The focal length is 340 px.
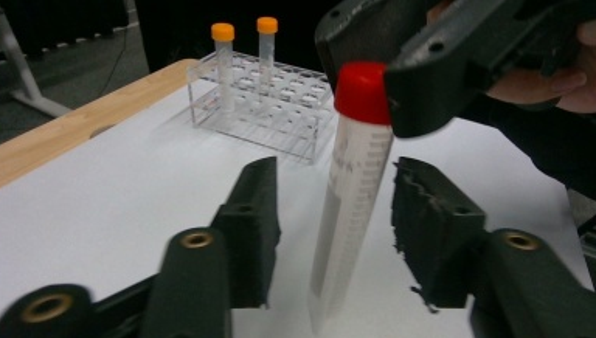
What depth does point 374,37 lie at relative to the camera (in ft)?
0.336

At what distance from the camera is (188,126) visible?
0.408m

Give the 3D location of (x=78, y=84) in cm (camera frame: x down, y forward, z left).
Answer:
(-42.9, 173.3, 111.3)

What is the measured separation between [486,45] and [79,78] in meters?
2.130

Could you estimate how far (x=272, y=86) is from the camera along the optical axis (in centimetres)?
36.4

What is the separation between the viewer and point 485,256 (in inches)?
2.71

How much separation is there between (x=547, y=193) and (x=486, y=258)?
377 millimetres

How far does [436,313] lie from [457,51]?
0.224 metres

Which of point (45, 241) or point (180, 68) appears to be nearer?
point (45, 241)

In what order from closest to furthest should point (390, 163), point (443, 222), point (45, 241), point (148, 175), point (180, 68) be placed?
point (443, 222)
point (45, 241)
point (148, 175)
point (390, 163)
point (180, 68)

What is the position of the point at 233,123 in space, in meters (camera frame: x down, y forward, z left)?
(-0.052, 0.387, 0.073)

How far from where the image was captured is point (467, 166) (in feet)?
1.272

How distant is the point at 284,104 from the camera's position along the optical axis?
1.153 feet

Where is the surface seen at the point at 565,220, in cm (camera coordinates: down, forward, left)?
(5.2, 33.0, -27.0)

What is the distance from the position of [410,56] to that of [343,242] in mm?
66

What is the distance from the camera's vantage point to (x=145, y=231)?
0.281 m

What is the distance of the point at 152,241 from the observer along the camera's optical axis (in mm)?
275

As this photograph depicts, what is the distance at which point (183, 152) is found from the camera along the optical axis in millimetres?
368

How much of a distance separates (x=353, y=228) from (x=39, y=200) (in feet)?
1.010

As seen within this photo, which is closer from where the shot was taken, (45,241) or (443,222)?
(443,222)

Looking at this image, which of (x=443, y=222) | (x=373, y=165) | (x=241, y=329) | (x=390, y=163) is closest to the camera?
(x=443, y=222)

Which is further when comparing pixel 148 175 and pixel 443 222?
pixel 148 175

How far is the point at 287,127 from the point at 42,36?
2.228 metres
